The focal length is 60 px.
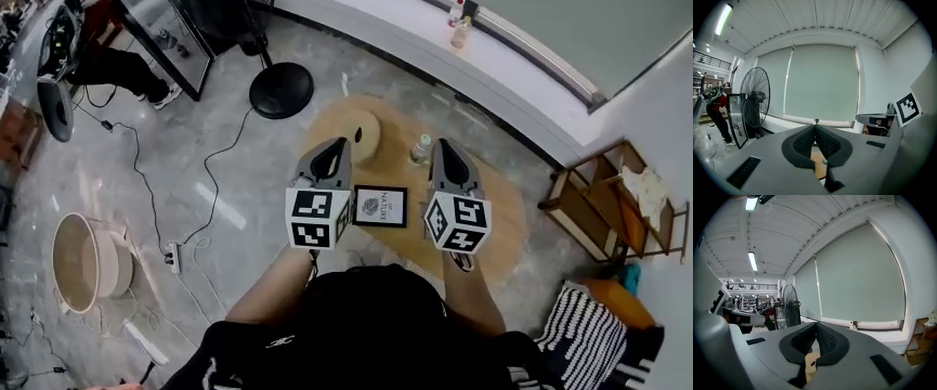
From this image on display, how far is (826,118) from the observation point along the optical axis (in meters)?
1.42

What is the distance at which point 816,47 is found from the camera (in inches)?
58.11

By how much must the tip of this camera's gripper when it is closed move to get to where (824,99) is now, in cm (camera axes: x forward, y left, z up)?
(131.2, -23.7, -2.9)

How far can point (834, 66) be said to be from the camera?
1.41 m

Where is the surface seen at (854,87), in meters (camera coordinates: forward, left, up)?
(1.347, -1.047, 0.236)

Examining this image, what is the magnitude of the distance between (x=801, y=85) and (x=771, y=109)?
4.265ft

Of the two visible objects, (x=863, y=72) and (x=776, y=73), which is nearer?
(x=863, y=72)

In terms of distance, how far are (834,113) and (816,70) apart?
4.034 ft

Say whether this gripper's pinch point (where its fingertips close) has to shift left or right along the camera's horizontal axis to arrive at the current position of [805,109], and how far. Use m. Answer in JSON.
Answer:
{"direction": "left", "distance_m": 0.280}

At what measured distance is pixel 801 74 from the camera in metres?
1.50

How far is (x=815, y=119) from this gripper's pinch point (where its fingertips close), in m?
1.45

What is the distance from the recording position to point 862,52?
3.640 ft

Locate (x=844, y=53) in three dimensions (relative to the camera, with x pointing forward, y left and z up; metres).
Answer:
(1.384, -0.891, 1.303)

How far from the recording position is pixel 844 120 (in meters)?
1.37

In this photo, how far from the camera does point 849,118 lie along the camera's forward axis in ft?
4.44

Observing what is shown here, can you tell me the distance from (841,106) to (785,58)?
2.29 m

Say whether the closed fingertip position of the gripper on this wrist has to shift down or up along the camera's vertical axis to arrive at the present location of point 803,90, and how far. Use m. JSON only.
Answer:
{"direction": "up", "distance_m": 0.207}

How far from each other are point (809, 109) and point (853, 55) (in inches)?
83.09

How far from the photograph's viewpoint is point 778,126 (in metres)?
1.33

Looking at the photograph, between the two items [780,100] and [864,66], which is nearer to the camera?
[864,66]

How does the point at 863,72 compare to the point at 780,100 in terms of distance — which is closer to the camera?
the point at 863,72

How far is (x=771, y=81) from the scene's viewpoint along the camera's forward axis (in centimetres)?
162.4

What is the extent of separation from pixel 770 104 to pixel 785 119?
26.67 inches

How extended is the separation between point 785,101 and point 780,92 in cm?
31.4

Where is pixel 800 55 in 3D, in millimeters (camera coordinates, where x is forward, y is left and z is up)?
(1526, 473, 1290)
